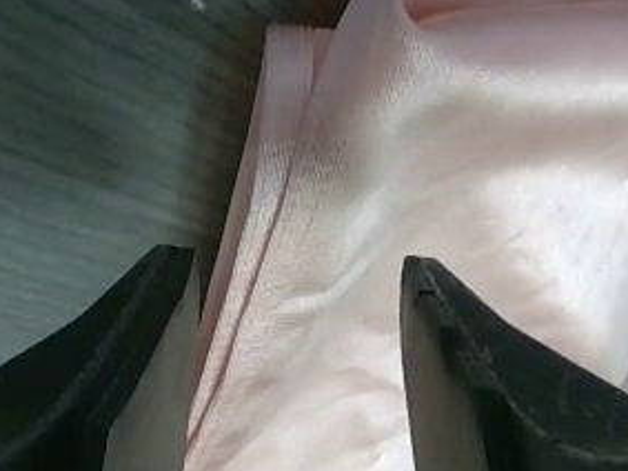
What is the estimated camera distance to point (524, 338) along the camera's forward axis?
0.10m

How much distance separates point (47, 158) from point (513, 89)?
0.09m

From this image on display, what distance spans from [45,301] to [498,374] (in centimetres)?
10.4

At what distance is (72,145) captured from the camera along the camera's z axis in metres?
0.15

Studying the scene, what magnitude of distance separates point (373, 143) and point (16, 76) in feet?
0.22

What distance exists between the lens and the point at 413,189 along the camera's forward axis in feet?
0.62

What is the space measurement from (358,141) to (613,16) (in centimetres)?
7.2

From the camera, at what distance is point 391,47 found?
153mm

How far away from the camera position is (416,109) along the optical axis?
0.542 ft

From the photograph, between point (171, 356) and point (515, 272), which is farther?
point (515, 272)

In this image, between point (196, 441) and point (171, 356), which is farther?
point (196, 441)

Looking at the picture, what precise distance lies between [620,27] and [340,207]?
7.7 centimetres

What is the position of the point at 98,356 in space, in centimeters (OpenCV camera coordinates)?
(-2.4, 1.3, 9.8)

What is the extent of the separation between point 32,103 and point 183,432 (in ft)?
0.19

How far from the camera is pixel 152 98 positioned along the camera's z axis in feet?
0.49

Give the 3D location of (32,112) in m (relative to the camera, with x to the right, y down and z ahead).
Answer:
(-0.046, -0.020, 0.140)

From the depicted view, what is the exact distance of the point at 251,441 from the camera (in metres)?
0.23

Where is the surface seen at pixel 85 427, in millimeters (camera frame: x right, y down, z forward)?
(-20, 17, 79)

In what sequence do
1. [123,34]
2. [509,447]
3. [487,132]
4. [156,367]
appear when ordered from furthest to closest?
1. [487,132]
2. [123,34]
3. [156,367]
4. [509,447]

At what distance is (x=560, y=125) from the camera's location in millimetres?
197

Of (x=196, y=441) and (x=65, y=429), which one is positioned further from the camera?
(x=196, y=441)

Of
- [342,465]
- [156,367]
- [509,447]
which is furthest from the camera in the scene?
[342,465]

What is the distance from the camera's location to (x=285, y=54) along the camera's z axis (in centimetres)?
15.3
